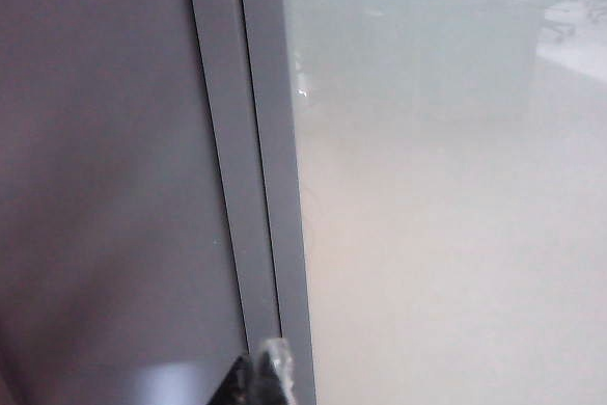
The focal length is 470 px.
**In which lateral direction, left or right, does the grey metal post @ (255, 169) sit relative to the gripper?**
left

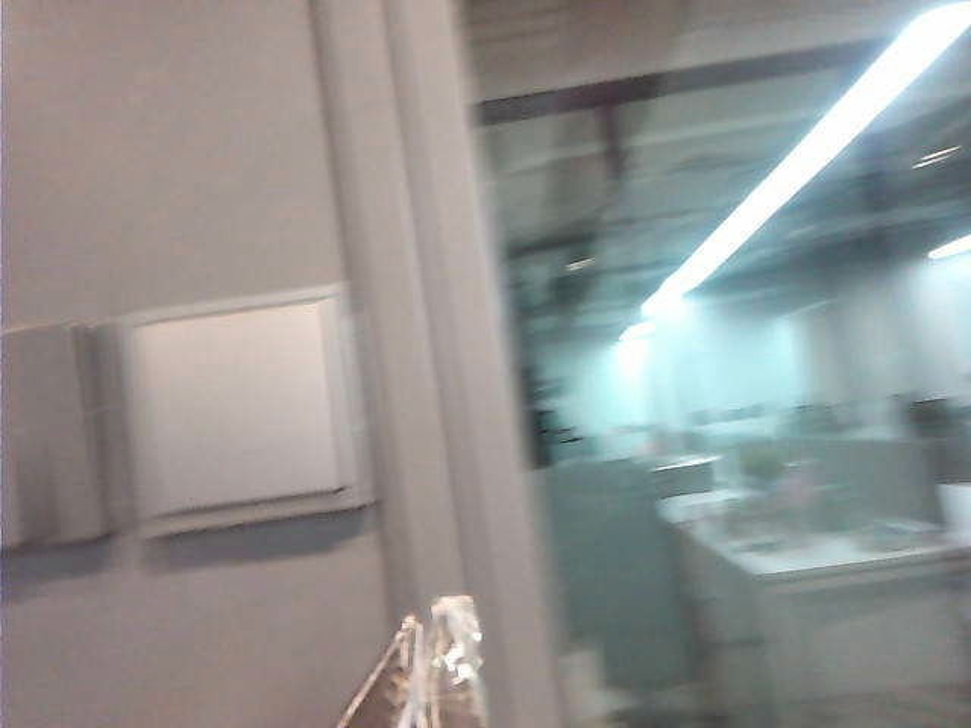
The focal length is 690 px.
**In which lateral direction, left or right, does the switches @ (235, 408) sit relative to the gripper?**
left

